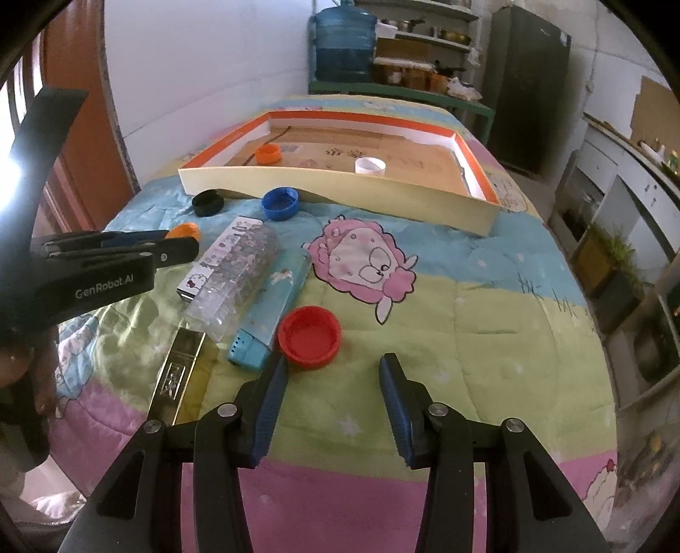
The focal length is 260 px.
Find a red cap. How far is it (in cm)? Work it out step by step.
Position in the image: (310, 336)
Edge pixels: (277, 331), (340, 342)
Span in pixels = √((340 − 277)² + (342 − 331)²) = 64 px
Actual span ≈ 3.1 cm
Depth = focal length × actual span ÷ span in pixels = 260 × 3.1 ÷ 64 = 12.6 cm
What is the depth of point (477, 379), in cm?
12.2
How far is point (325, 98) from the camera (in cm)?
58.9
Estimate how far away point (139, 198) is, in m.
0.243
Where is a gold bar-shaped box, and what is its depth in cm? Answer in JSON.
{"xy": [176, 374], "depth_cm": 10.3}
